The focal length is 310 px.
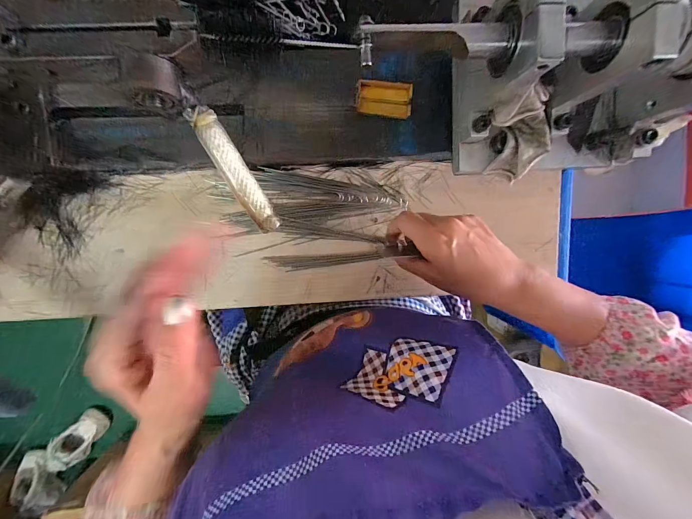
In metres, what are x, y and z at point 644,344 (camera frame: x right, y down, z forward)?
(0.242, 0.069, 0.248)

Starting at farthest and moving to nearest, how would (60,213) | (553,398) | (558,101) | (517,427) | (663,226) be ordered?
1. (663,226)
2. (60,213)
3. (558,101)
4. (553,398)
5. (517,427)

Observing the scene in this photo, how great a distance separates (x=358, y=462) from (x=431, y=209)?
0.919ft

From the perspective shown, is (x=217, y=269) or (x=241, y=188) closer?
(x=241, y=188)

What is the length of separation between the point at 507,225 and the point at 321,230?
0.23 m

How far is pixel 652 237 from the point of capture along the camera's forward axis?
0.67 m

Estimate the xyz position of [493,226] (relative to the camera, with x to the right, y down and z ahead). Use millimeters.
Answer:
(184, -41, 382)

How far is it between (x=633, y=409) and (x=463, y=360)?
0.306ft

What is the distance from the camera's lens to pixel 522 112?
23.6 cm

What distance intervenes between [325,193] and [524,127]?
202 mm

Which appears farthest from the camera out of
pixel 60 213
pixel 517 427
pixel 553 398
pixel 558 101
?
pixel 60 213

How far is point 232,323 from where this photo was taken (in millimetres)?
431

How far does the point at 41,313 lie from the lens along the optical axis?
341 mm

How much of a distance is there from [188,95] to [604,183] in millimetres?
866

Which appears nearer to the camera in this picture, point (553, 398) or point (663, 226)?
point (553, 398)

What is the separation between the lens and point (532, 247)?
1.254 ft

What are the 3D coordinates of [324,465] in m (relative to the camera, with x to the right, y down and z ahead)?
(-0.011, 0.111, 0.165)

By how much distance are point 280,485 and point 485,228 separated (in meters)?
0.26

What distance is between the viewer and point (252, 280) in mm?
359

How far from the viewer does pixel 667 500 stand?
0.14 metres

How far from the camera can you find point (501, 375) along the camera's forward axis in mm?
185

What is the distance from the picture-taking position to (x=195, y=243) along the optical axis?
347 mm

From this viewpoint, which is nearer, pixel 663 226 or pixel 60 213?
pixel 60 213
